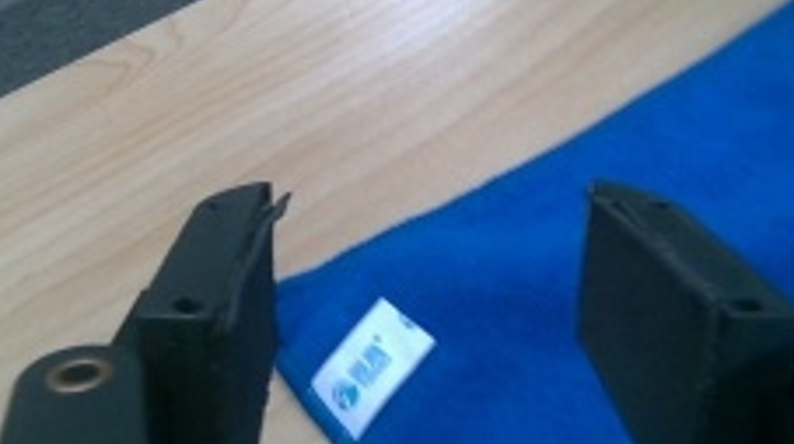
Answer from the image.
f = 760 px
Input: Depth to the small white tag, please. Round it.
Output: 9 in
